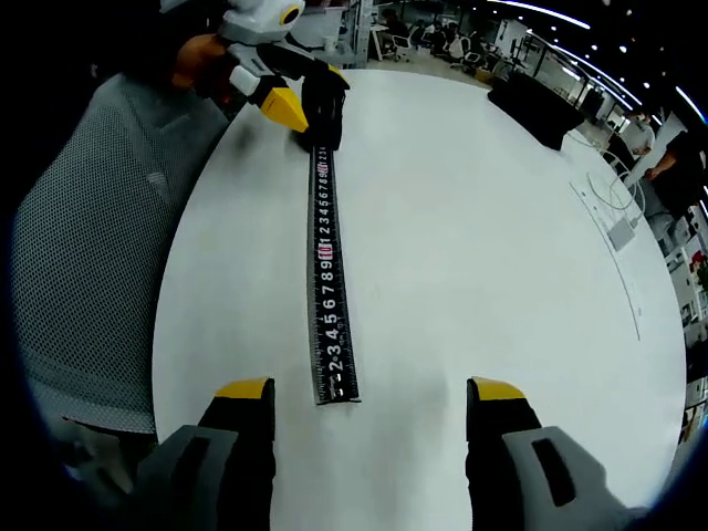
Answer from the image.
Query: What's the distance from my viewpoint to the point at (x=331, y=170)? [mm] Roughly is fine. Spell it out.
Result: Two hundred twelve millimetres
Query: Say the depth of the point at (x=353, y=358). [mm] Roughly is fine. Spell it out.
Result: One hundred thirty-three millimetres
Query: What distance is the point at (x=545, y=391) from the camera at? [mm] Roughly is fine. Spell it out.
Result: One hundred thirty-two millimetres
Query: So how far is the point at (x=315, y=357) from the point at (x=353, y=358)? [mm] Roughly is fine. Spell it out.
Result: Twenty-two millimetres
